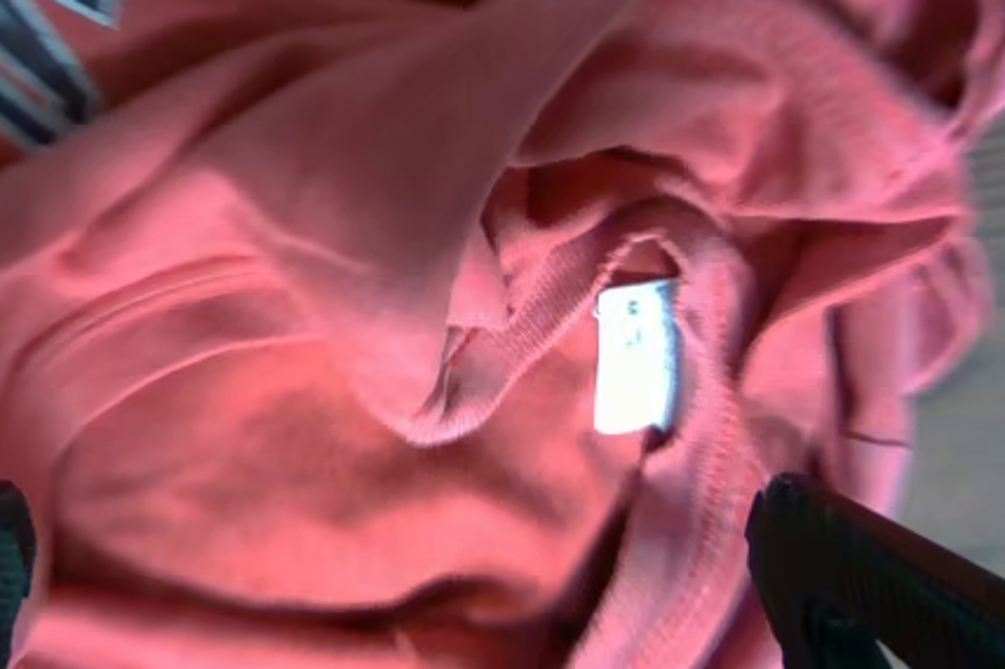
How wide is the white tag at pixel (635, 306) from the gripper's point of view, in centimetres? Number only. 1.6
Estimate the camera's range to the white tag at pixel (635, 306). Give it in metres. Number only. 0.152
